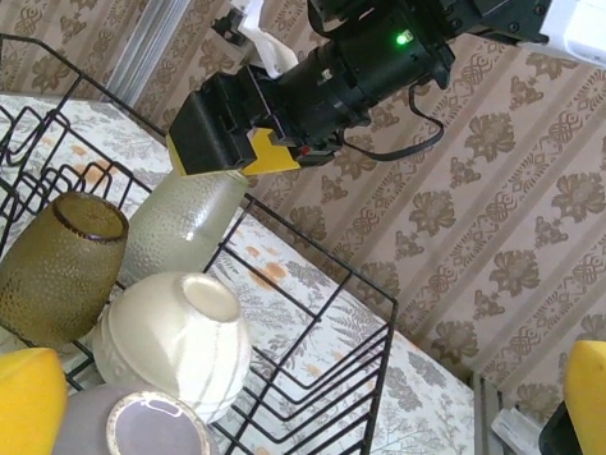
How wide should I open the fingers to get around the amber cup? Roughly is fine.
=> 65 millimetres.
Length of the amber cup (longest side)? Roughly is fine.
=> 98 millimetres.
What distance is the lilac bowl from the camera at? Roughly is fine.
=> 217 millimetres.
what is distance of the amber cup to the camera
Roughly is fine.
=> 299 millimetres.
